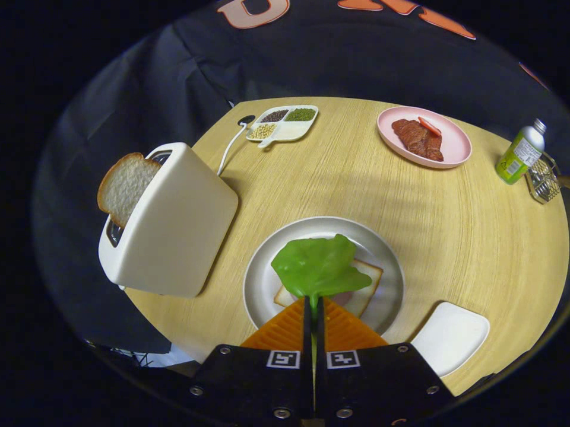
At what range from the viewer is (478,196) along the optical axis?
20.7cm

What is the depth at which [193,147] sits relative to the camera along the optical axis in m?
0.531

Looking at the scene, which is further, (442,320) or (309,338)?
(442,320)

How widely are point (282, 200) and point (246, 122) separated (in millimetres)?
351

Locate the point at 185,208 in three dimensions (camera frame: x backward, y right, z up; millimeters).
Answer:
(-224, -126, 8)

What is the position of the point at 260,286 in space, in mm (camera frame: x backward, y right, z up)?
(-245, -35, -112)

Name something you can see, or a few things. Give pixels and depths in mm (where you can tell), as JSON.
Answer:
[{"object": "bread", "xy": [374, 274]}, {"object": "plate", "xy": [261, 274], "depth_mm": 252}, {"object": "greens", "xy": [319, 267], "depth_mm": 156}, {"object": "toaster", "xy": [173, 222], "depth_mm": 211}]

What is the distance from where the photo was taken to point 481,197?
0.203m

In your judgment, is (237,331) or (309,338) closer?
(309,338)

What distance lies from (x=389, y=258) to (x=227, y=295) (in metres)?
0.239

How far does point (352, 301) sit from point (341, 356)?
6.08 inches

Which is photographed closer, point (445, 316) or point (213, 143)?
point (445, 316)

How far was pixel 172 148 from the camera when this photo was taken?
0.208 m

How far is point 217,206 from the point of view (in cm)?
27.9

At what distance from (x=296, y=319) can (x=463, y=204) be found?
12.27 inches

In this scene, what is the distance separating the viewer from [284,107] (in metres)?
0.462

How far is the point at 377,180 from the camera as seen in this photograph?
0.940ft

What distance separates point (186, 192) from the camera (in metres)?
0.221
